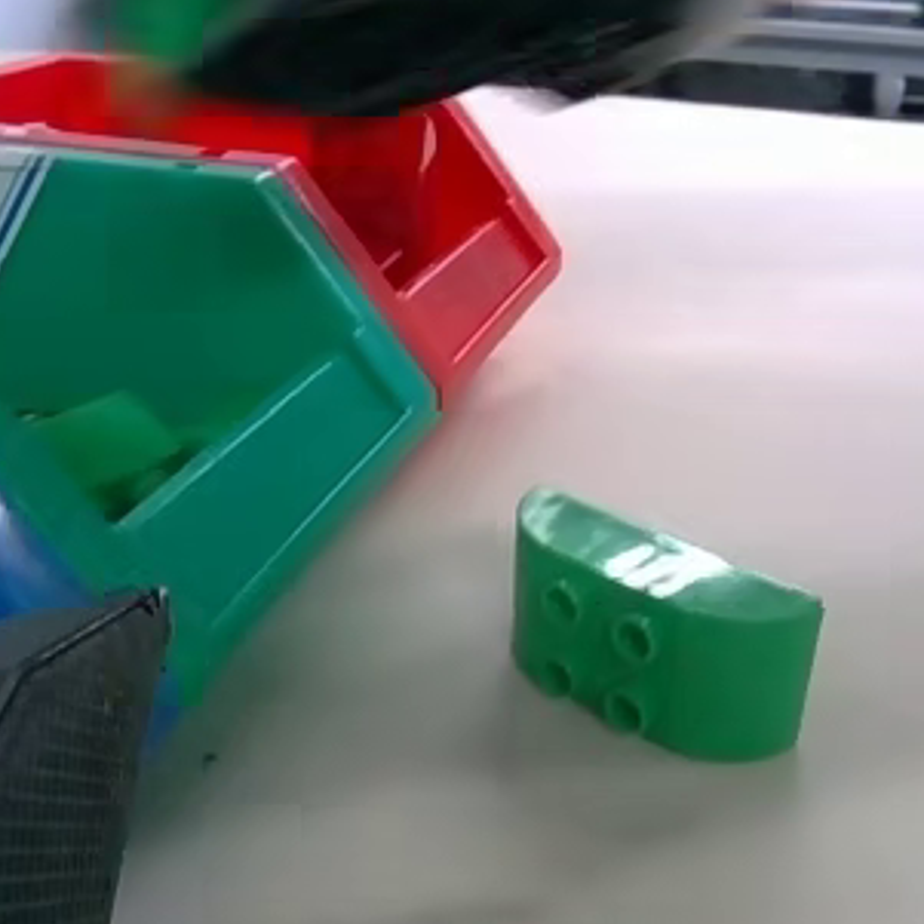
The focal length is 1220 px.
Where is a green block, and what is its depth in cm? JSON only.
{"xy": [670, 643], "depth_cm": 20.9}
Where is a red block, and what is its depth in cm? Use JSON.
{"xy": [412, 191], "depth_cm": 33.3}
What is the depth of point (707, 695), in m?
0.21
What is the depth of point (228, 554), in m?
0.20
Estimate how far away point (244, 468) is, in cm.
21.7
